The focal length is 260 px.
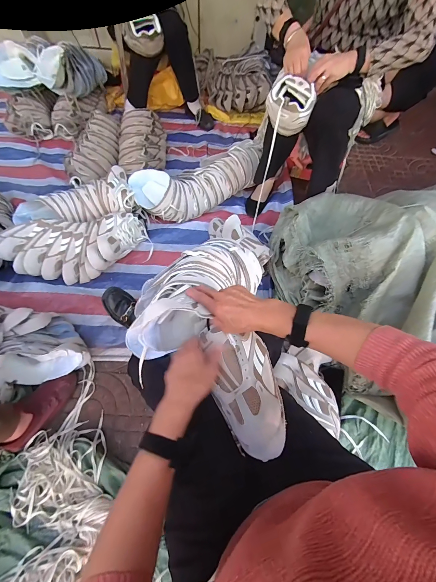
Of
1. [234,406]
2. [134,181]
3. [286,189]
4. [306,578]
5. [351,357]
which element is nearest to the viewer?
[306,578]

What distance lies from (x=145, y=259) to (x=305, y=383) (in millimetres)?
754

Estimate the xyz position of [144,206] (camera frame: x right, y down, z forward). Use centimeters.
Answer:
(-29.9, -34.5, 105.5)

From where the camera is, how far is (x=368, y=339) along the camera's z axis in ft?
1.167

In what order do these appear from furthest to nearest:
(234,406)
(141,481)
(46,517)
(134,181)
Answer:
1. (134,181)
2. (46,517)
3. (234,406)
4. (141,481)

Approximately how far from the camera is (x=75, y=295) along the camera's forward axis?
3.103 feet

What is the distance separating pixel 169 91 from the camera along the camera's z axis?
4.415 ft

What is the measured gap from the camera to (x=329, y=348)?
0.384 m

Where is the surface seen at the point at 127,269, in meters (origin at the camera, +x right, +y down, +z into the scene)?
(-0.356, -0.083, 1.019)

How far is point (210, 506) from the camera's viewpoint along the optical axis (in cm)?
41.7

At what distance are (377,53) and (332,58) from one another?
4.96 inches

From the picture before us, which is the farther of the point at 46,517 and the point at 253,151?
the point at 253,151

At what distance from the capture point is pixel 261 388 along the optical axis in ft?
1.499

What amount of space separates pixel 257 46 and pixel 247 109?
1.181 feet

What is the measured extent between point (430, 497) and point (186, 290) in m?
0.419

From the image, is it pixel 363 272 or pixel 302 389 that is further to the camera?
pixel 363 272

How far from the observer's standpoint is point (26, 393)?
2.494 feet

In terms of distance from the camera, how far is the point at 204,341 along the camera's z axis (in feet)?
1.659

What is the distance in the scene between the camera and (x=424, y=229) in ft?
2.452

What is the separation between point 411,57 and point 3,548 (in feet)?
5.384

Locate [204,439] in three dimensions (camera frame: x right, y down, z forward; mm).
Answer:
(-24, 259, 453)

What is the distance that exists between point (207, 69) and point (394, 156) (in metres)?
1.121

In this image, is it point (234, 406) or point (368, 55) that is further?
point (368, 55)
